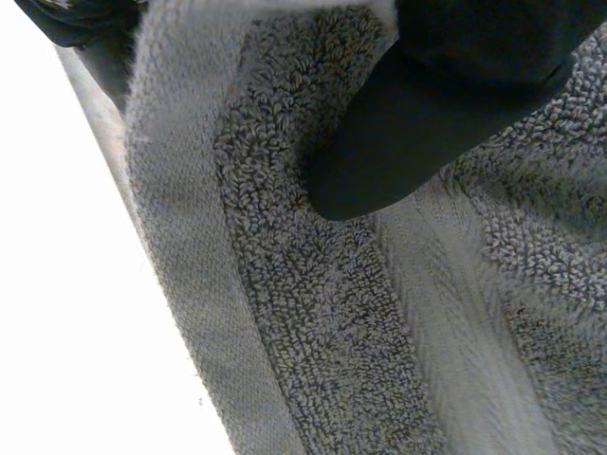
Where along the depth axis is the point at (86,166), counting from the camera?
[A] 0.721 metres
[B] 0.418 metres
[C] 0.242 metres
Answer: A
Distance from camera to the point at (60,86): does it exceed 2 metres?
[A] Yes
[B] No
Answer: B
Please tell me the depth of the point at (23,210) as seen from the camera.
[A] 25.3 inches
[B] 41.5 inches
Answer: A
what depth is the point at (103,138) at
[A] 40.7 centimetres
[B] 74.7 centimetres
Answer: B
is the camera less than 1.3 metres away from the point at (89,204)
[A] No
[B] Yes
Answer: B
